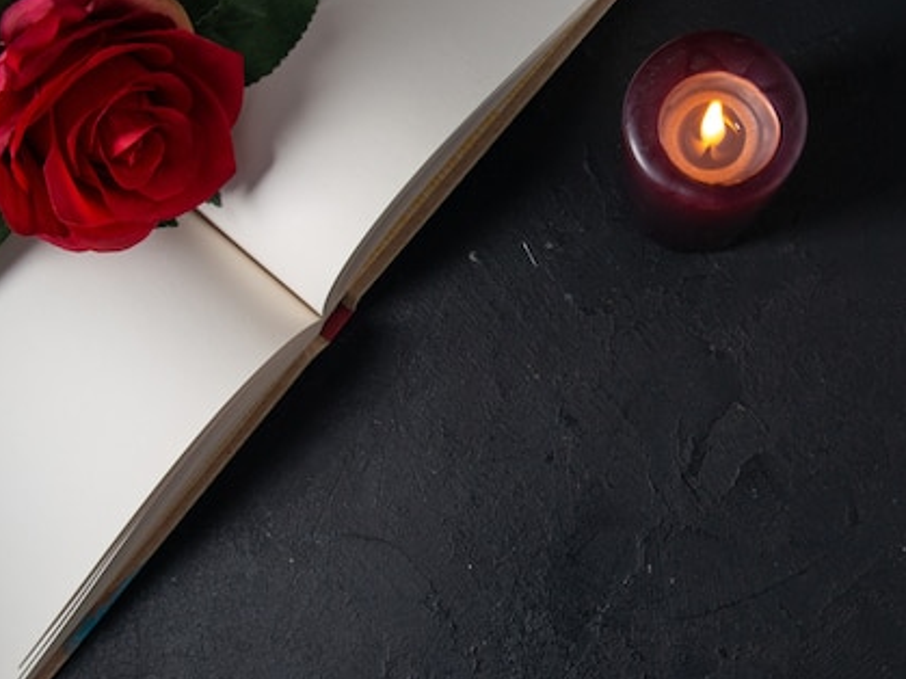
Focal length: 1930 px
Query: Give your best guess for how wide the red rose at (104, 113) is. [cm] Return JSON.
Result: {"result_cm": 8}
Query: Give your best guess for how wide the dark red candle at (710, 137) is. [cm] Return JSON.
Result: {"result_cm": 6}
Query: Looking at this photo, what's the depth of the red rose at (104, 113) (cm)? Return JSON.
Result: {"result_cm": 58}
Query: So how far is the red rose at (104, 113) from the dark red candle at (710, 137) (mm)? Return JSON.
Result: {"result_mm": 197}
